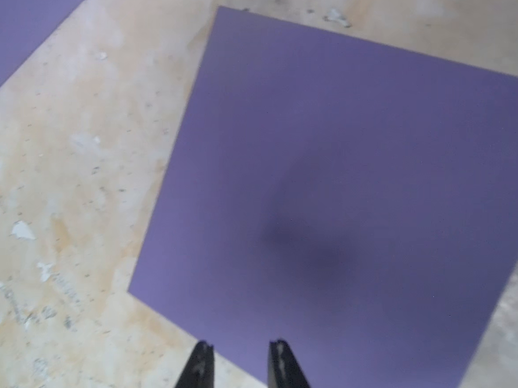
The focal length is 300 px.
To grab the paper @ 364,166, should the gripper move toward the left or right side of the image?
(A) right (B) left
(A) right
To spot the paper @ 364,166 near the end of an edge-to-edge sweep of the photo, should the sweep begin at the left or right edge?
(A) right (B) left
(B) left
